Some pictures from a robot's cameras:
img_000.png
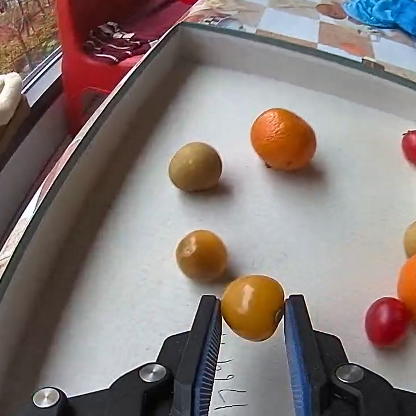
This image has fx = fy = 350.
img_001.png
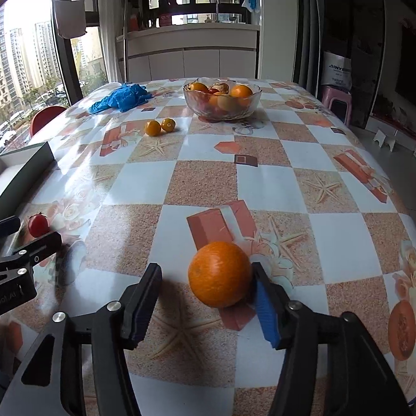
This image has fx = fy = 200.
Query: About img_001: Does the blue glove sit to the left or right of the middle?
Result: left
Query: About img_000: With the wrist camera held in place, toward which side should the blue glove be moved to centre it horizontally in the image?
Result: left
